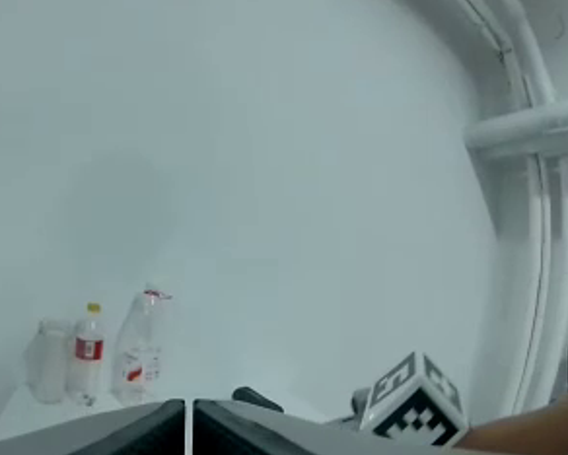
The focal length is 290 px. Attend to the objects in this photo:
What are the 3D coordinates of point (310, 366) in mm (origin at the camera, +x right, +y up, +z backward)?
(104, -452, -932)

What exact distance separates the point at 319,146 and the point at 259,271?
47.5 cm

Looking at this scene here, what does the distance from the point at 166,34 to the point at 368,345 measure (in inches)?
49.47

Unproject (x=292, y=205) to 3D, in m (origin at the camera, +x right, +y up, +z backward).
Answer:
(0.027, 0.068, -0.923)

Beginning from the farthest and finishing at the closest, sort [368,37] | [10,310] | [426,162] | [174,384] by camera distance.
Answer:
1. [426,162]
2. [368,37]
3. [174,384]
4. [10,310]

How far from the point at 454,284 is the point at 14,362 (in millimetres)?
1858

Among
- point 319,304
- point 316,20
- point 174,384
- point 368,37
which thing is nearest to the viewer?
point 174,384

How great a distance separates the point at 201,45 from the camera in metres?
0.800

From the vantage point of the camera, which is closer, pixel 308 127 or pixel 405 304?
pixel 308 127

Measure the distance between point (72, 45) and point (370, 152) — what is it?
3.484ft

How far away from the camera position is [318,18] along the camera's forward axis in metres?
1.120

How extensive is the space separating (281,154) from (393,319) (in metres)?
0.802

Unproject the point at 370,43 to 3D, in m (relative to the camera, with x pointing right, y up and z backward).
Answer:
(0.433, 0.832, -1.301)

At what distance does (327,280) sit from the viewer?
988mm

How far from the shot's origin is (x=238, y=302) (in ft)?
2.587

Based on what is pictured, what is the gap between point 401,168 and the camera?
129.5cm

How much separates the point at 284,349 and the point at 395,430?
0.696 meters

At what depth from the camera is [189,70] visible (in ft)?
2.520

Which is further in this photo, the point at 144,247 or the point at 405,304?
the point at 405,304

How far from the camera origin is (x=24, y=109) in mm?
499

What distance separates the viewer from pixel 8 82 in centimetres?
47.7

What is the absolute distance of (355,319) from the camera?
3.479 ft

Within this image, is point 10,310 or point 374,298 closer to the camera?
point 10,310
